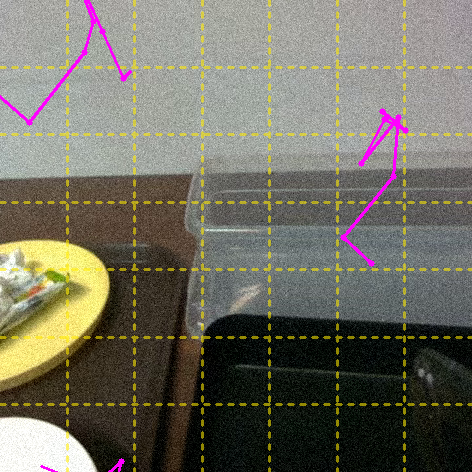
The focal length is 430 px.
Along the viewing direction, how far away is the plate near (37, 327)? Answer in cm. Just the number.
35

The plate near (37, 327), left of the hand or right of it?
left

